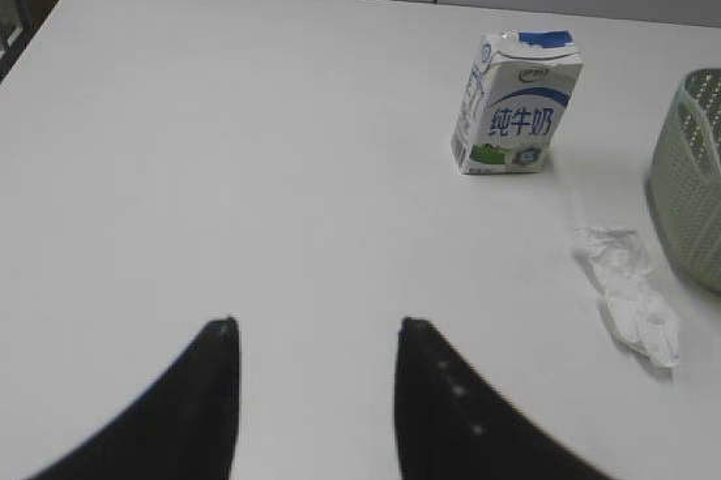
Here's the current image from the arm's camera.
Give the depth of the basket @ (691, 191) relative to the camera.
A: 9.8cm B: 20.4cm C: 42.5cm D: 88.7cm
C
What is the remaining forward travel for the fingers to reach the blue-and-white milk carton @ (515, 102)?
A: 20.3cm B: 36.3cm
B
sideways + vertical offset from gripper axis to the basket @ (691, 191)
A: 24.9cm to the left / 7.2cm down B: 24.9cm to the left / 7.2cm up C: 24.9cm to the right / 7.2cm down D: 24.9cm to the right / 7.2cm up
C
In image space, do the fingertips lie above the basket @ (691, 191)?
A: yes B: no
B
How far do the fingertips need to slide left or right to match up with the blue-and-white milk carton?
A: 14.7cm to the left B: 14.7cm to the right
B
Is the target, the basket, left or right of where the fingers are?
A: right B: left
A
